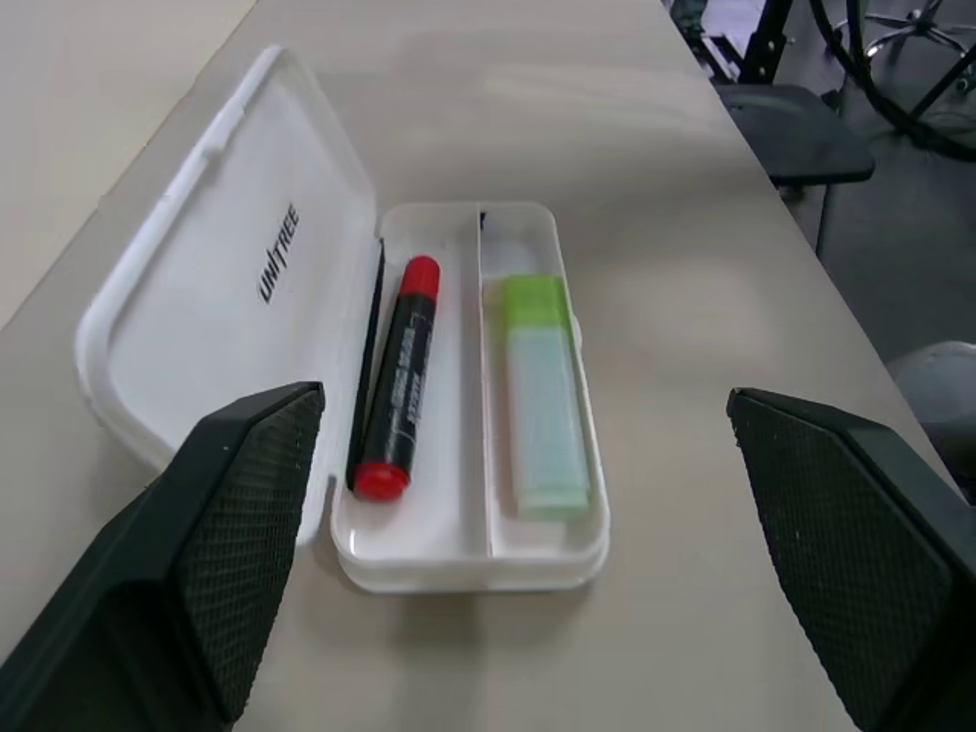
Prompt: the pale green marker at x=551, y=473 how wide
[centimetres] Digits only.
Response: 2.5

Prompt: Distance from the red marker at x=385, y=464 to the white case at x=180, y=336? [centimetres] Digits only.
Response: 7.2

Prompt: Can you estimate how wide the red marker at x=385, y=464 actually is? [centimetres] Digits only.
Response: 1.5

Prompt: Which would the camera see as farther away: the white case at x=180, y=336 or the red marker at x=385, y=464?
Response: red marker

